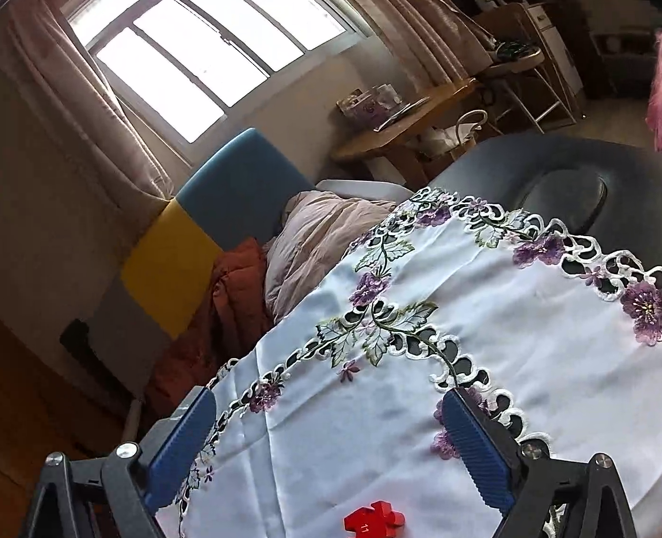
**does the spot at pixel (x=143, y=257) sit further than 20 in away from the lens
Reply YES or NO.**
YES

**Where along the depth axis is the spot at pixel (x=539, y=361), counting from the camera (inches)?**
Depth: 7.0 in.

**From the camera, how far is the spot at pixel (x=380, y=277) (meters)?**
Somewhere near 0.401 m.

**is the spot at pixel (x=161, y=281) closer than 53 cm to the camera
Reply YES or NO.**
NO

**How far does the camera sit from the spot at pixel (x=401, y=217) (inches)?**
Approximately 18.5 in.

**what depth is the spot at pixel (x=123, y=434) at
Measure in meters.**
Somewhere near 0.768 m.

